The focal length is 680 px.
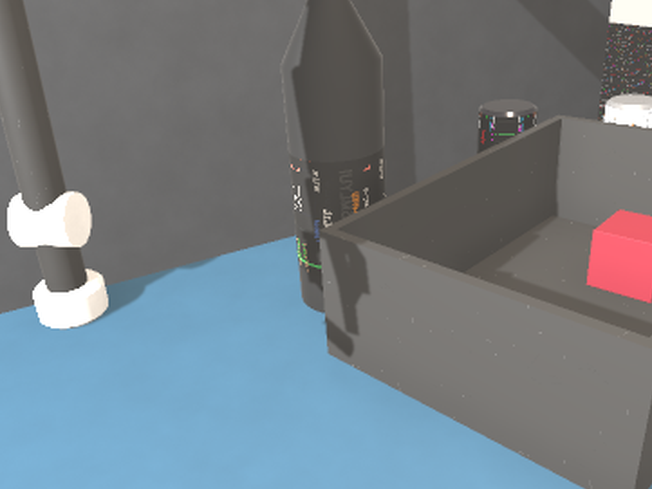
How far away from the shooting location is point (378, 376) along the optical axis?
55.8 cm

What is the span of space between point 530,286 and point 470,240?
0.073 metres

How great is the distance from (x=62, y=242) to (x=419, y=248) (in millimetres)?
336

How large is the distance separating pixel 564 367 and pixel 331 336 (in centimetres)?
21.3

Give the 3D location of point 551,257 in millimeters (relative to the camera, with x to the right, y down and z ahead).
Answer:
(235, 13, 727)

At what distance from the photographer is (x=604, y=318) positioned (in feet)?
2.028

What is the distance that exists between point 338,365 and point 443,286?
0.494 ft

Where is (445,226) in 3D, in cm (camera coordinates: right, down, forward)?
(11.4, -1.7, 65.9)

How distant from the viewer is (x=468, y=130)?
3.846ft

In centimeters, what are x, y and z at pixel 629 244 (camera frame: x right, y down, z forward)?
(27.1, 0.0, 62.8)

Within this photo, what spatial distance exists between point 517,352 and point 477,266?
27.9 cm

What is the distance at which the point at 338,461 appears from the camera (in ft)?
1.572

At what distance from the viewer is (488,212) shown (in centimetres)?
71.1

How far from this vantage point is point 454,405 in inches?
19.92

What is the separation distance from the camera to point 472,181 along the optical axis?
67.2 cm

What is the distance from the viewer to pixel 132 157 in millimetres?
928

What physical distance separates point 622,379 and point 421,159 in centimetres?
78.4

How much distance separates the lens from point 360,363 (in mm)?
569
